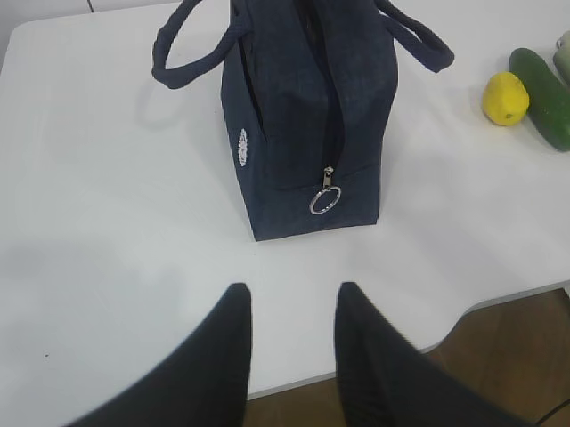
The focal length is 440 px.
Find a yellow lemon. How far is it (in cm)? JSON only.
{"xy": [505, 97], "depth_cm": 48.3}
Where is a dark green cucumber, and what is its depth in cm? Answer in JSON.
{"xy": [543, 84], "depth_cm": 48.7}
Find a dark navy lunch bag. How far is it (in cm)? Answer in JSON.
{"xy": [307, 116], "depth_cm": 30.5}
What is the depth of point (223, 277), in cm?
39.8
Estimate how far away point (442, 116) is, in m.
0.513
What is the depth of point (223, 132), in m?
0.500
